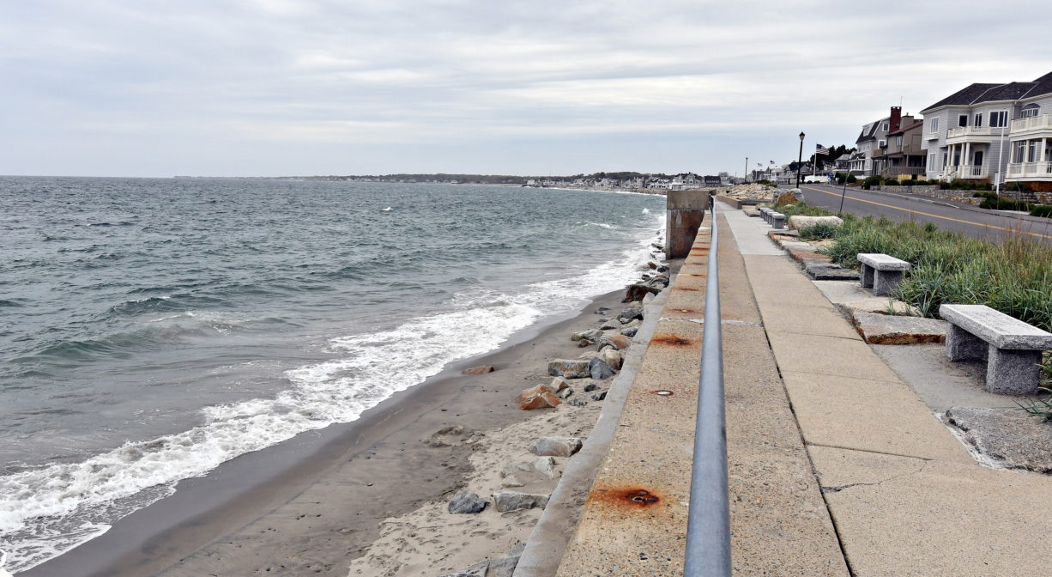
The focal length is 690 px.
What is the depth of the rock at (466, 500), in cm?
535.2
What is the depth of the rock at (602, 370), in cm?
848.4
